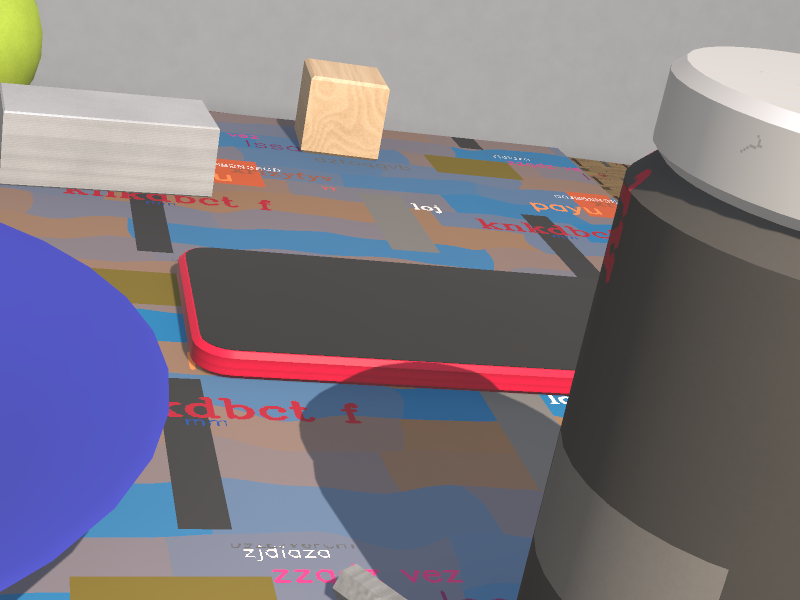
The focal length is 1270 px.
is the block seen at (341, 109) thinner than 2.5 centimetres across
Yes or no?
no
Please identify which of the phone and the block seen at (341, 109) is nearest the camera. Use a full sentence.
In this photo, of the phone and the block seen at (341, 109), the one closer to the camera is the phone.
